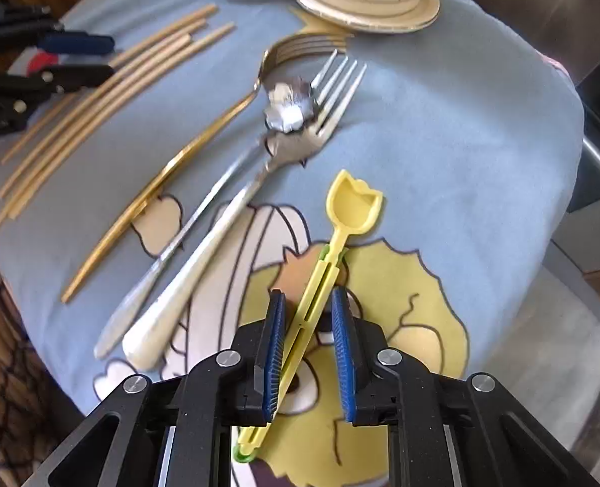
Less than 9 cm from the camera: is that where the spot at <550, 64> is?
no

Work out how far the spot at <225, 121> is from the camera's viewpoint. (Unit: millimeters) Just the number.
143

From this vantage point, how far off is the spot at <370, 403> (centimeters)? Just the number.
6.9

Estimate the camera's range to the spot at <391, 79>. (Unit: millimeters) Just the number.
152

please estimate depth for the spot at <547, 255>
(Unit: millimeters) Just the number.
583

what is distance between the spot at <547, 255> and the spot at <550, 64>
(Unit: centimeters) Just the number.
61.1

